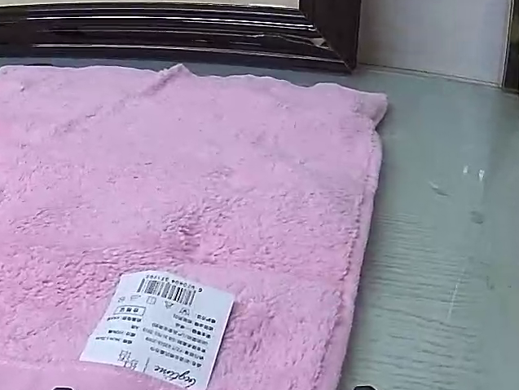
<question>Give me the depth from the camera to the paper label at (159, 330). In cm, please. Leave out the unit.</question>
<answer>18</answer>
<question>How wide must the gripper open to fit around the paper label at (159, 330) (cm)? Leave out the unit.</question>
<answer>4</answer>
